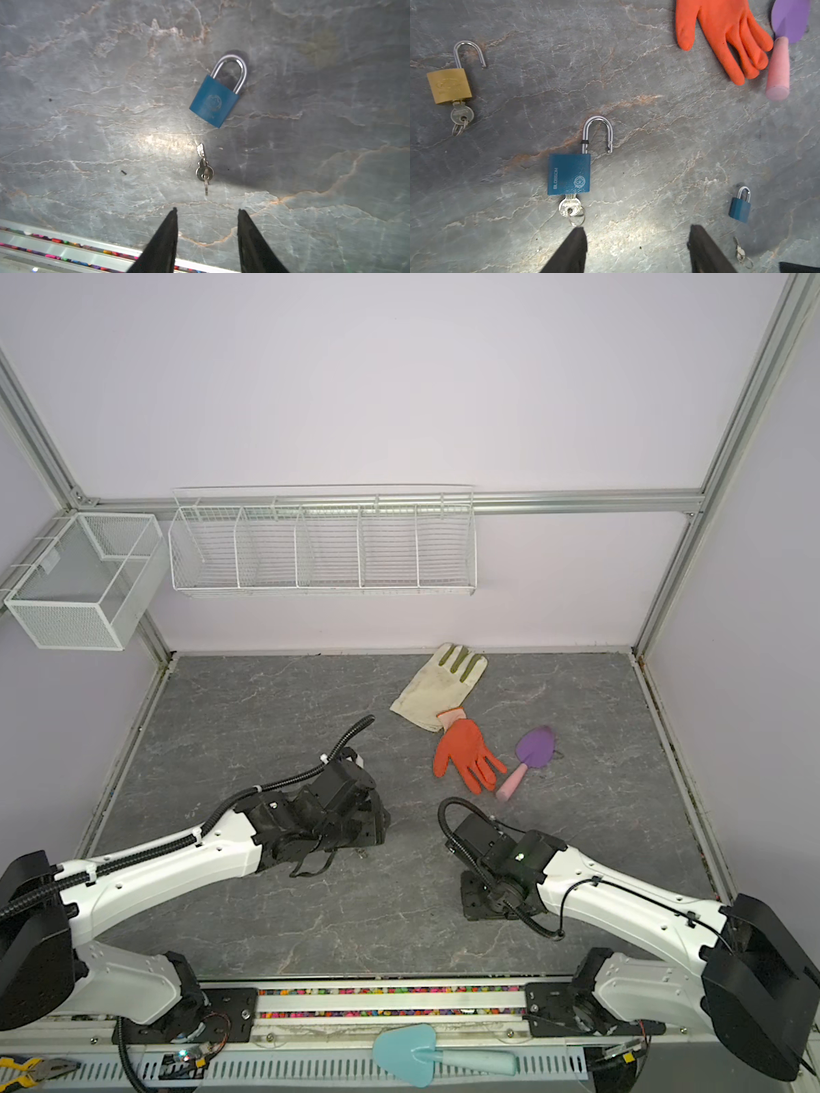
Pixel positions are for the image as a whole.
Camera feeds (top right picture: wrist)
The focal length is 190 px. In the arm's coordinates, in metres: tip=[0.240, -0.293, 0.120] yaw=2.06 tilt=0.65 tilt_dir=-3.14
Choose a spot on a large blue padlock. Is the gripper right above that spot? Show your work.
Large blue padlock: pixel (569, 174)
Going straight down, the gripper lands at: (596, 194)
Gap right in the picture ≈ -0.028 m
Gap up in the picture ≈ 0.022 m
Picture right, in the arm's axes = (cos(yaw), sin(yaw)) = (cos(2.06), sin(2.06)) = (-0.470, 0.883)
Picture up, in the arm's axes = (-sin(yaw), cos(yaw)) = (-0.883, -0.470)
Move = gap right · picture right + gap up · picture up = -0.028 · (-0.470, 0.883) + 0.022 · (-0.883, -0.470) = (-0.006, -0.035) m
New position = tip + move = (0.240, -0.293) + (-0.006, -0.035) = (0.234, -0.328) m
Distance to move = √((-0.006)² + (-0.035)²) = 0.036 m
Lined up (within 0.02 m)? 0.036 ≥ 0.02, so no
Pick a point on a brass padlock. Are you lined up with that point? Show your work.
Brass padlock: pixel (449, 85)
Going straight down, the gripper lands at: (596, 194)
Gap right in the picture ≈ -0.122 m
Gap up in the picture ≈ 0.092 m
Picture right, in the arm's axes = (cos(yaw), sin(yaw)) = (cos(2.06), sin(2.06)) = (-0.470, 0.883)
Picture up, in the arm's axes = (-sin(yaw), cos(yaw)) = (-0.883, -0.470)
Move = gap right · picture right + gap up · picture up = -0.122 · (-0.470, 0.883) + 0.092 · (-0.883, -0.470) = (-0.024, -0.151) m
New position = tip + move = (0.240, -0.293) + (-0.024, -0.151) = (0.216, -0.444) m
Distance to move = √((-0.024)² + (-0.151)²) = 0.153 m
Lined up (within 0.02 m)? 0.153 ≥ 0.02, so no
